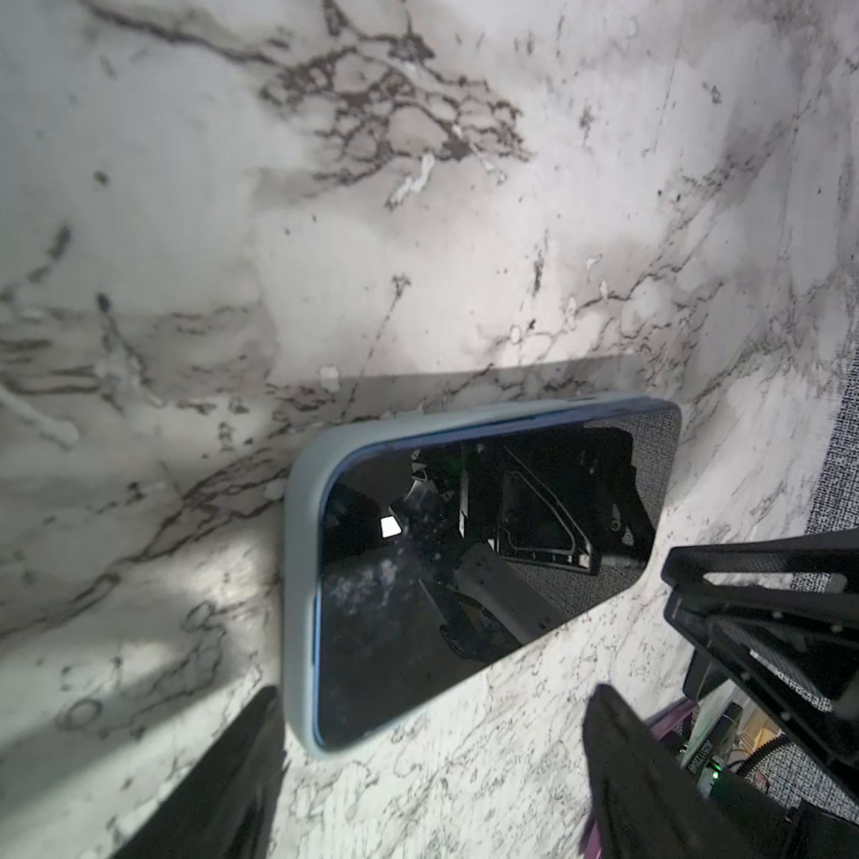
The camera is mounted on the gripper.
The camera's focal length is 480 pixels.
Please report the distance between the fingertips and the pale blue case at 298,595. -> Around 34 mm to the pale blue case at 298,595.
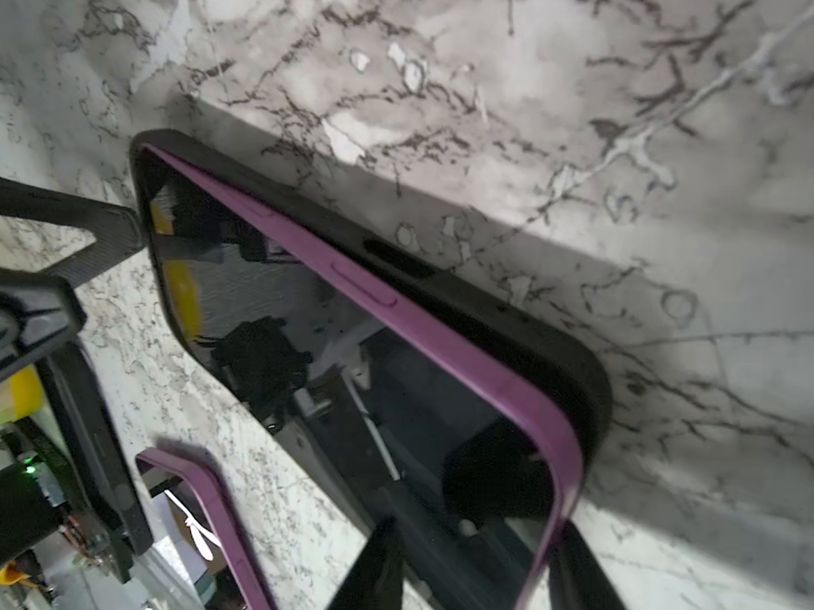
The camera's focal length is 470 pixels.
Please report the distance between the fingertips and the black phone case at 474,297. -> Around 47 mm to the black phone case at 474,297.
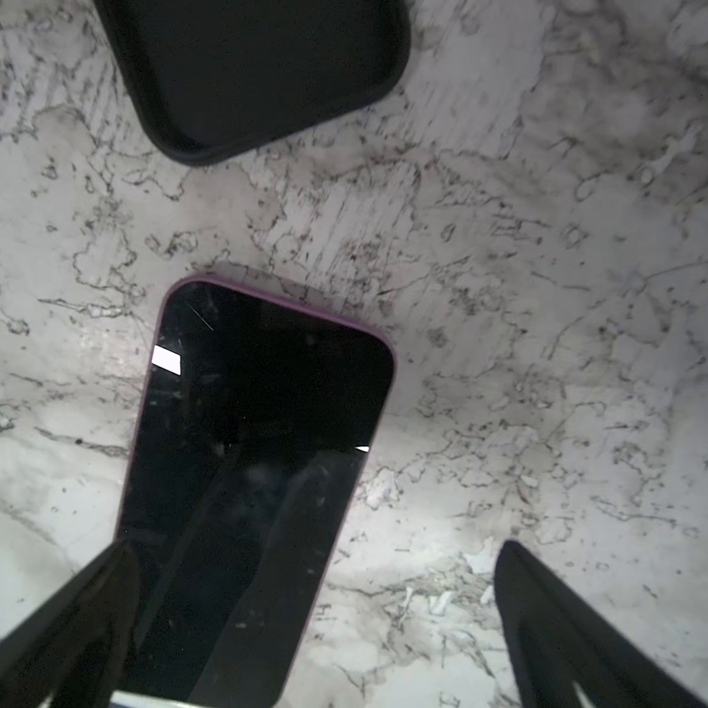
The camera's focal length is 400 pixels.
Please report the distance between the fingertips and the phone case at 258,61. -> Around 123 mm to the phone case at 258,61.
